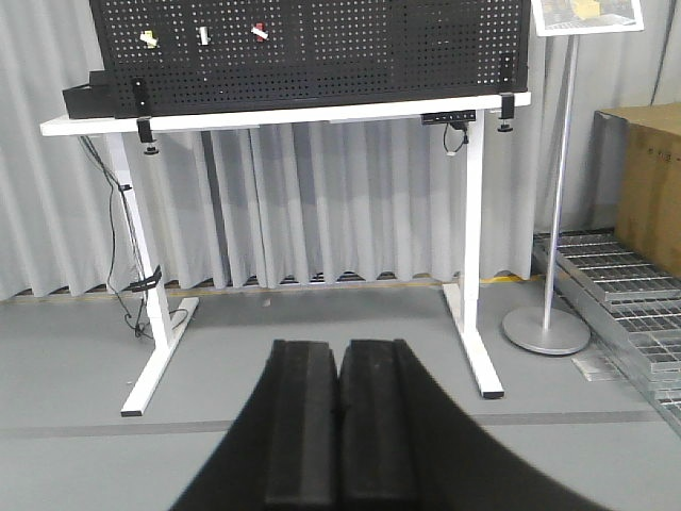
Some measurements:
range to point (595, 187): 223 cm.
sensor-to-point (501, 435) distance: 138 cm.
point (652, 26) range from camera: 195 cm.
